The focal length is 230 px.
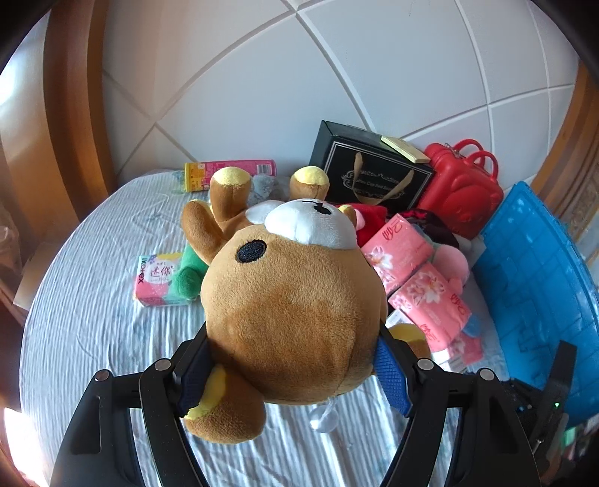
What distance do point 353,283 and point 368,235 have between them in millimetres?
322

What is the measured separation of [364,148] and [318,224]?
0.41 meters

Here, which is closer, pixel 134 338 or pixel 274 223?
pixel 274 223

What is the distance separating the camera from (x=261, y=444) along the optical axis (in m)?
0.22

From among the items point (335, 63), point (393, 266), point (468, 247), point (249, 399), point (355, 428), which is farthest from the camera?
point (468, 247)

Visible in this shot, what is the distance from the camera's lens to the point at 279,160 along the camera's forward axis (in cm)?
57.4

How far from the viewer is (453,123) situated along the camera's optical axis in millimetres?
473

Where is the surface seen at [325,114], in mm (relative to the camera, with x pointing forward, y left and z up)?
(481, -72, 341)

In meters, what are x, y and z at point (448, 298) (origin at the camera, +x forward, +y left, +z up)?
(0.284, -0.227, -0.062)

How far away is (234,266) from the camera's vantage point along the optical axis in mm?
96

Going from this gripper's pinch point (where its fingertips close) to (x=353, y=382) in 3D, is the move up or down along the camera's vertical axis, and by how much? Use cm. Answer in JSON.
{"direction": "down", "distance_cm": 2.4}

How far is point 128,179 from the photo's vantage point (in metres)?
0.54

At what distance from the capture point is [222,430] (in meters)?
0.07

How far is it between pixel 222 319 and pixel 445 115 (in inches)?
28.31

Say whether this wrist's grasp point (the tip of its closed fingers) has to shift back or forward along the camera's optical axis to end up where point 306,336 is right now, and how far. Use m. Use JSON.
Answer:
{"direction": "back", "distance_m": 0.047}

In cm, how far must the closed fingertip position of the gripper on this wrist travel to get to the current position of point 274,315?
4.8

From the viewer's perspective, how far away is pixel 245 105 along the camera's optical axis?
0.45 metres

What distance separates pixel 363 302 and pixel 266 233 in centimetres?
5.2

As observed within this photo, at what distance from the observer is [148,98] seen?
1.243 ft

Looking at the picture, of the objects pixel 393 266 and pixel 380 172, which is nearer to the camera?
pixel 393 266

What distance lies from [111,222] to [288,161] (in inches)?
18.14

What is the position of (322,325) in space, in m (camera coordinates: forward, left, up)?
(0.085, -0.010, -0.026)

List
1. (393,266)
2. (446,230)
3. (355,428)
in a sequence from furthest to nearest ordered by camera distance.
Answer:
(446,230), (393,266), (355,428)

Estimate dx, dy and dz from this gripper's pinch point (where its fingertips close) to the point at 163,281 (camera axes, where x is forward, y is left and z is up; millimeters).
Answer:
(154, 185, -1)

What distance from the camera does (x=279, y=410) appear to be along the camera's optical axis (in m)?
0.25

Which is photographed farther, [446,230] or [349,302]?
[446,230]

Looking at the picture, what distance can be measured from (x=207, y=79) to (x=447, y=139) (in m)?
0.67
